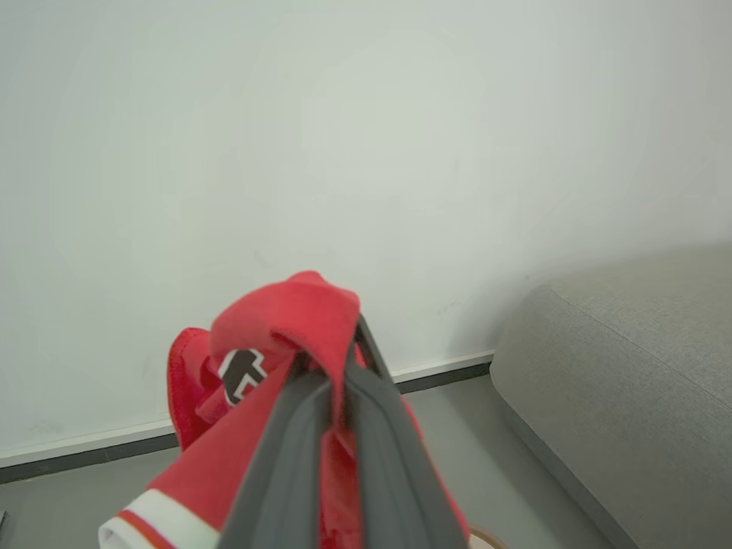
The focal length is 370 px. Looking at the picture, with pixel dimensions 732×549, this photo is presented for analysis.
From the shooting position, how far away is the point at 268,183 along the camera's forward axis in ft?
1.74

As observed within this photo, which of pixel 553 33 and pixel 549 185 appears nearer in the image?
pixel 553 33

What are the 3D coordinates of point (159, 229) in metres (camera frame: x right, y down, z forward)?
(-0.289, -0.065, 0.497)

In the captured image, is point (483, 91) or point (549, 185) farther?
point (549, 185)

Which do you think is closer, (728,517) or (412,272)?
(728,517)

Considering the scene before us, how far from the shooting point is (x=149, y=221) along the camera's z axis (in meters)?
0.49

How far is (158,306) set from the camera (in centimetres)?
54.2

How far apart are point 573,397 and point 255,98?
2.016 ft

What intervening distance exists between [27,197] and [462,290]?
2.359ft

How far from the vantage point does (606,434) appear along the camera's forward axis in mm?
520

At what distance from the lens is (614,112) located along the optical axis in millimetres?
709

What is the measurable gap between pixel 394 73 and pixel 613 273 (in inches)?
18.58

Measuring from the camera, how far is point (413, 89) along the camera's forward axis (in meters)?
0.55

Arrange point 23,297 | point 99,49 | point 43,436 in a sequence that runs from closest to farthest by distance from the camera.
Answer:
point 99,49, point 23,297, point 43,436

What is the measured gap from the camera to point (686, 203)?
90.4 cm

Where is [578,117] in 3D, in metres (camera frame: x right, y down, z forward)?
(0.368, -0.273, 0.686)

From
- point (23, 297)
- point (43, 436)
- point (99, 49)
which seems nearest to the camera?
point (99, 49)

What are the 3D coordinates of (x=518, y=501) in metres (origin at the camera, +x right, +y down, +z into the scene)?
(0.263, 0.390, 0.639)

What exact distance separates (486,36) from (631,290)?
0.43 m

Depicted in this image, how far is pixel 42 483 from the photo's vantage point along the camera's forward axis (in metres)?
0.56

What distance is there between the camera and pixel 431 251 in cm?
69.6

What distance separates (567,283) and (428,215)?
0.25 metres

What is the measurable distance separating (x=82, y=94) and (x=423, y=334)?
67.9cm
